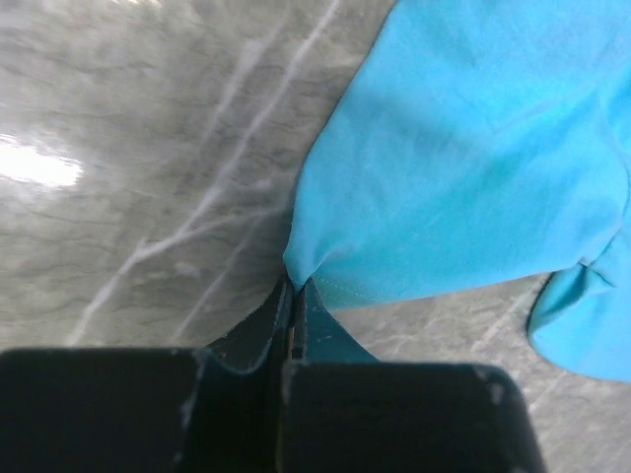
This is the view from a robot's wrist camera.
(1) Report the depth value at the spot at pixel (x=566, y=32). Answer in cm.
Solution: 14.6
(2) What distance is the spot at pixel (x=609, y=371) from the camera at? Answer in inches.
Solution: 11.6
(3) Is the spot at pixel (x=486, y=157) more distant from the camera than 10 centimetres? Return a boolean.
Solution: True
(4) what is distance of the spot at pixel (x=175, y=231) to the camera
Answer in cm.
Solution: 12.8
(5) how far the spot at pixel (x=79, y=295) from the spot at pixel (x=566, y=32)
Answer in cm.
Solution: 20.0
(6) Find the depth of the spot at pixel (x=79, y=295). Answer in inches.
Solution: 4.9
